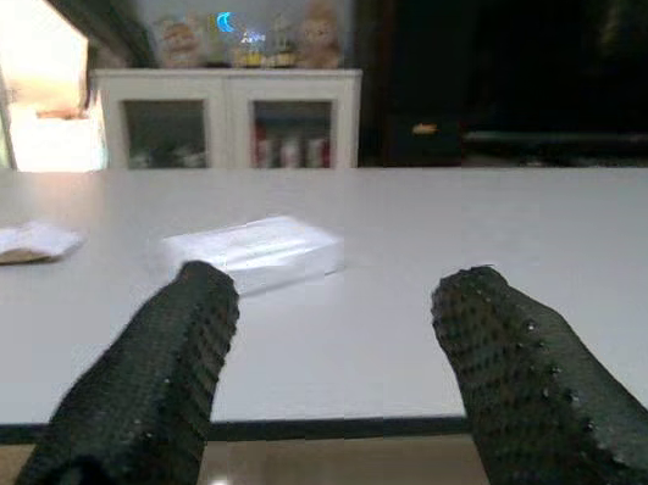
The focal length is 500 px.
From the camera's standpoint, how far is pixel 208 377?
0.078 m

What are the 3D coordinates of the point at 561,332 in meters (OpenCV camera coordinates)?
(0.036, 0.013, 0.075)

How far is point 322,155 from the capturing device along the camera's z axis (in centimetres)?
134.6

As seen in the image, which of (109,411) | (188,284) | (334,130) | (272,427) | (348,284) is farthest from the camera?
(334,130)

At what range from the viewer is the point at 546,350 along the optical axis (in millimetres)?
71

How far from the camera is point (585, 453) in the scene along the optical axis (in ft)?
0.196

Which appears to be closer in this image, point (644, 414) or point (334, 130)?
point (644, 414)

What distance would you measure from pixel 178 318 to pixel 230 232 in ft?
1.269

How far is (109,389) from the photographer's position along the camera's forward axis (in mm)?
61

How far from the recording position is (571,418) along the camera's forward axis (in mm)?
62

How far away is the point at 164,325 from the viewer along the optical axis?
7.2 cm

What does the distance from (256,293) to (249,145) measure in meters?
0.949

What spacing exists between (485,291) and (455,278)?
0.44 inches

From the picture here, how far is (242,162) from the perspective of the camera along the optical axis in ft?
4.300

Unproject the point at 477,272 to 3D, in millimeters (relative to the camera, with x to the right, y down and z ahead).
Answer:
(29, 6, 95)

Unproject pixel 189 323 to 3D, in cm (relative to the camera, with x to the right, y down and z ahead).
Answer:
(-2.0, 1.2, 7.3)

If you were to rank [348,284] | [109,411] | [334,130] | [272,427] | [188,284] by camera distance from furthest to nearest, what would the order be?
[334,130] > [348,284] > [272,427] > [188,284] > [109,411]

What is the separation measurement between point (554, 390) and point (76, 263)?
18.59 inches

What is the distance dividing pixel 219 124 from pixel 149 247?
84.3 cm

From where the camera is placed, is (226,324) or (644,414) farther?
(226,324)

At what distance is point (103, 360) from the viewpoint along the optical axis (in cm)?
6.7

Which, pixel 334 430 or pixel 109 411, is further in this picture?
pixel 334 430

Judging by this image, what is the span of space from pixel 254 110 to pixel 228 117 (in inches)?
2.75
